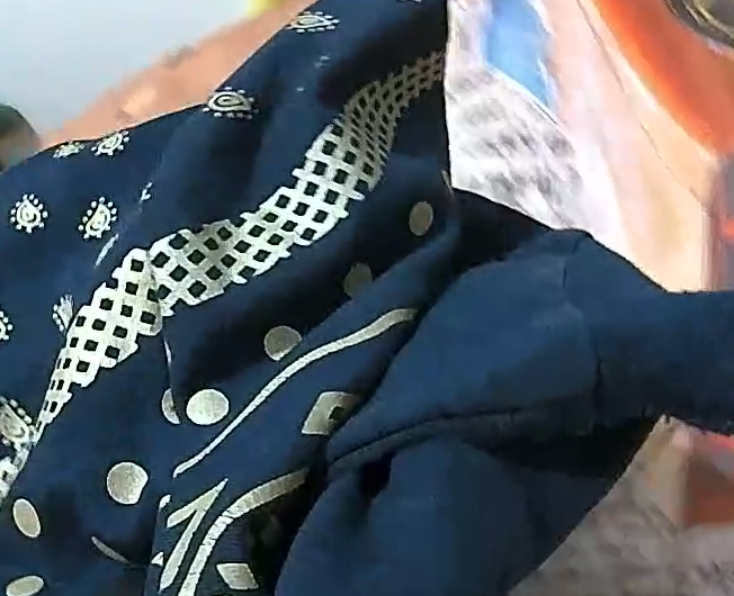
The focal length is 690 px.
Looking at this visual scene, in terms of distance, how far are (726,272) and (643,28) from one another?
7.78 inches

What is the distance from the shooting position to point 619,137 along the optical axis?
39.6 cm

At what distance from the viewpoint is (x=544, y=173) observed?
39.0cm

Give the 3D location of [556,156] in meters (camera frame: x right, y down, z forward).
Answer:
(0.112, -0.084, 0.393)

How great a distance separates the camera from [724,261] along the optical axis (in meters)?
0.34

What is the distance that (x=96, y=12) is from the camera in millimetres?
1341

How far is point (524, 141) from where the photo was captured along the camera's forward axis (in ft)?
1.30

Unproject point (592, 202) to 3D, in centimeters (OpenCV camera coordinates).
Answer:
(12.8, -5.6, 37.9)

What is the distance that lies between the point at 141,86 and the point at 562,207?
1.429ft

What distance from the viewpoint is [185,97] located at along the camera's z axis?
596mm

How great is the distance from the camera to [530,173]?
1.279 ft

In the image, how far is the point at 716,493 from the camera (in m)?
0.23

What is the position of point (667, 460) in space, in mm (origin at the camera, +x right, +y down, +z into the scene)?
(118, 56, 246)

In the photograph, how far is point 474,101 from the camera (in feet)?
1.42
